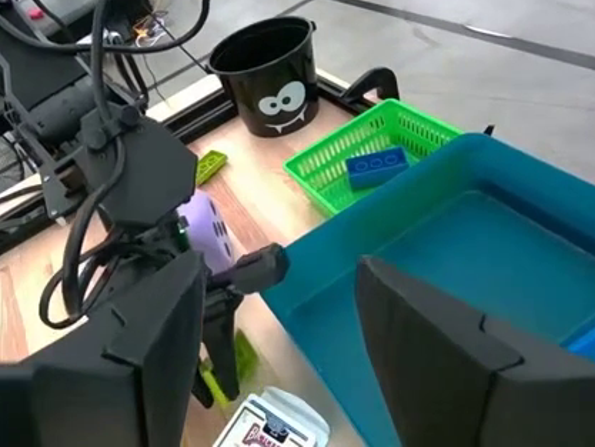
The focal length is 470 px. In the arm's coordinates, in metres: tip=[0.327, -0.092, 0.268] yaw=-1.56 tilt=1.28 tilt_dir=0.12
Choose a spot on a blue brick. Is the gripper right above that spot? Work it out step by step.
Blue brick: pixel (373, 160)
Spot straight below the gripper: below the image
Gap right in the image: about 0.057 m
Gap up in the image: about 0.325 m
Image right, in the arm's axes = (cos(yaw), sin(yaw)) = (cos(-1.56), sin(-1.56)) = (0.011, -1.000)
Image up, in the arm's axes = (-sin(yaw), cos(yaw)) = (1.000, 0.011)
Move = gap right * image right + gap up * image up = 0.057 * (0.011, -1.000) + 0.325 * (1.000, 0.011) = (0.326, -0.053) m
Goal = tip + move = (0.327, -0.092) + (0.326, -0.053) = (0.653, -0.145) m
Length of the move = sqrt(0.326^2 + (-0.053)^2) = 0.330 m
Lined up (within 0.02 m)? 0.330 >= 0.02, so no
